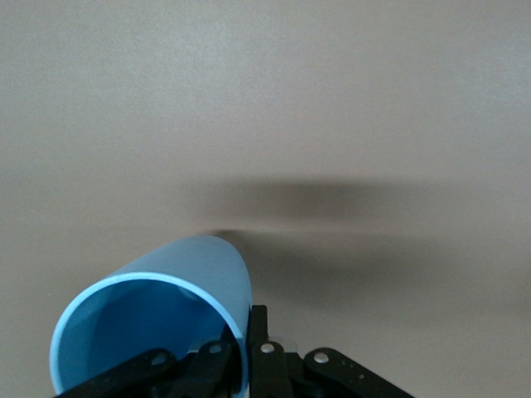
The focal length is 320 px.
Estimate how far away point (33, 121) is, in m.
0.220
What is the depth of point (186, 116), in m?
0.221
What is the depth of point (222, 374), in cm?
10.4
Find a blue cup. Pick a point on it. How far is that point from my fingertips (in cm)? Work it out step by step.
Where the fingertips would meet: pixel (247, 324), depth: about 16.4 cm
Blue cup: pixel (172, 300), depth: about 21.9 cm
Ahead = object depth - fingertip depth = 21.9 - 16.4 = 5.5 cm
Right of the fingertips: about -5.5 cm
Down from the fingertips: about 0.5 cm
Total distance = sqrt(ahead^2 + right^2 + down^2) = sqrt(5.5^2 + (-5.5)^2 + 0.5^2) = 7.8 cm
